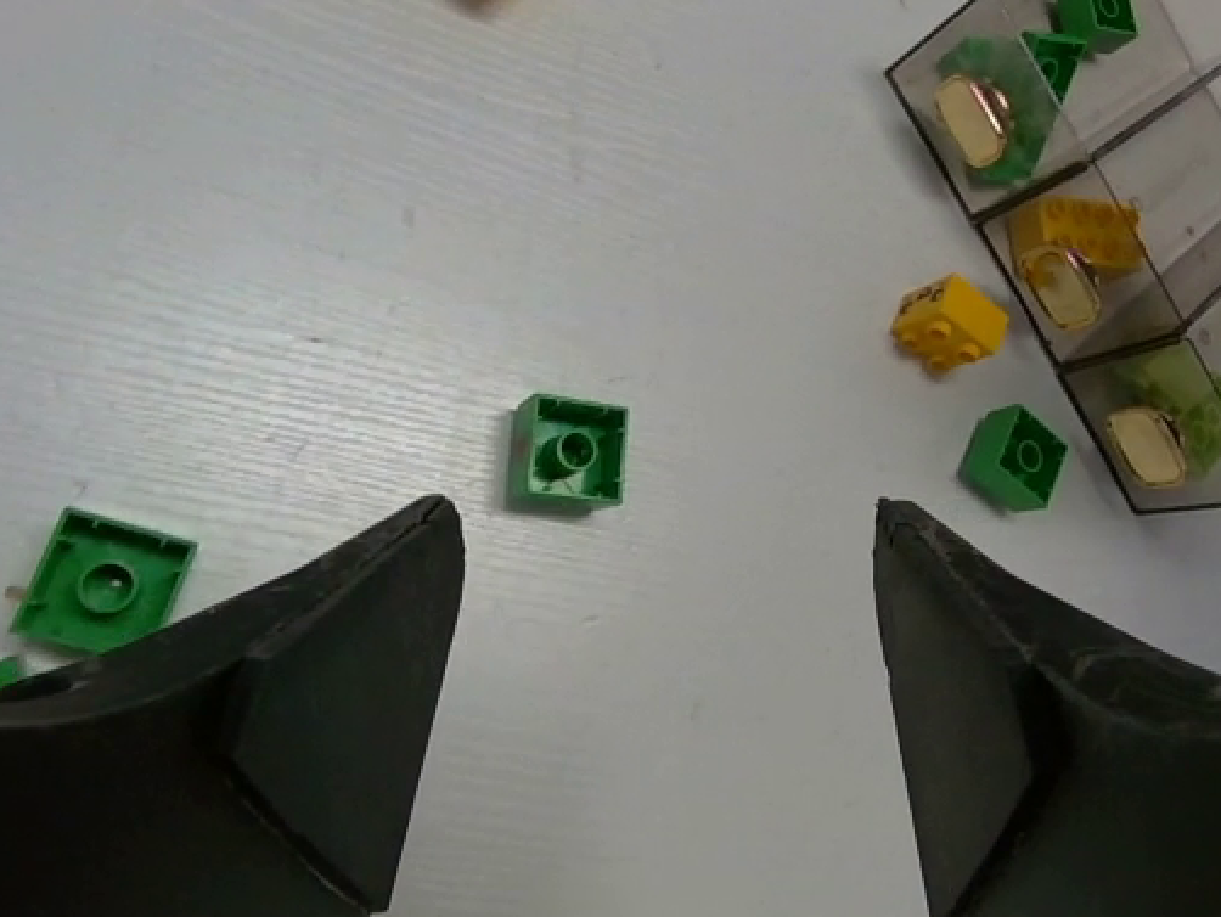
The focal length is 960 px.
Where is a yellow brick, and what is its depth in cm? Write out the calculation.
Location: (949, 322)
Opposite edges: (898, 345), (997, 304)
Span in the image = √((997 - 898)² + (345 - 304)²) = 107 px
Real span ≈ 4.2 cm
Distance = focal length · real span / span in the image = 960 · 4.2 / 107 = 37.7 cm
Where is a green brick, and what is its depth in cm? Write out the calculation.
Location: (1013, 456)
Opposite edges: (972, 441), (1060, 476)
Span in the image = √((1060 - 972)² + (476 - 441)²) = 95 px
Real span ≈ 4.0 cm
Distance = focal length · real span / span in the image = 960 · 4.0 / 95 = 40.4 cm
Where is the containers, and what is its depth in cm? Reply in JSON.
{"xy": [1205, 186], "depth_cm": 52.3}
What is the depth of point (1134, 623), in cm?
43.0
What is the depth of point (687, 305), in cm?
35.4
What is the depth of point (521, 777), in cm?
29.4
